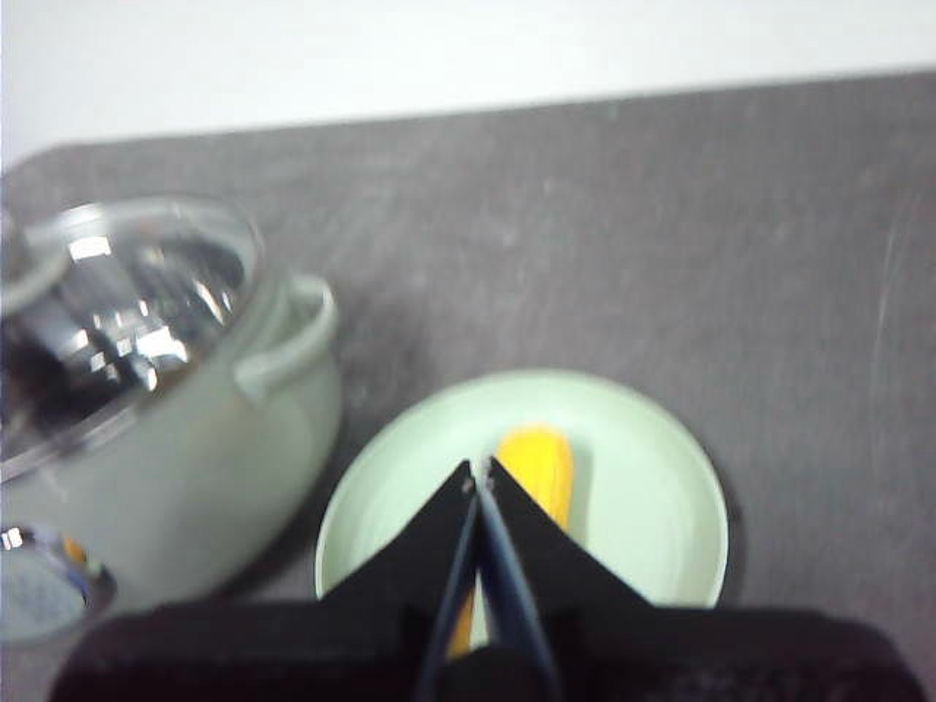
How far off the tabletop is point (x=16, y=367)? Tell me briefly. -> Its height is 9.0 centimetres.
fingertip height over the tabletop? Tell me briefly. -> I'd estimate 20.0 centimetres.
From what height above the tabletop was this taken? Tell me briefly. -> It's 30.6 centimetres up.
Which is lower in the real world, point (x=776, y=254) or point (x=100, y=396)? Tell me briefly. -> It's point (x=776, y=254).
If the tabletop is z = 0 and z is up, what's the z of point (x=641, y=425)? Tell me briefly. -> Its height is 1.8 centimetres.
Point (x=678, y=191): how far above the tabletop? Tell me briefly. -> Its height is 0.0 centimetres.
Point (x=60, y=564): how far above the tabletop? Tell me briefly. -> Its height is 9.9 centimetres.
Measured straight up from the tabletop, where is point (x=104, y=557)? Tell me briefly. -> It's 8.9 centimetres up.
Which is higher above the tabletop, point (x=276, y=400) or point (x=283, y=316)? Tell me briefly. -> Point (x=283, y=316) is higher.
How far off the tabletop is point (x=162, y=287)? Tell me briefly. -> Its height is 10.1 centimetres.
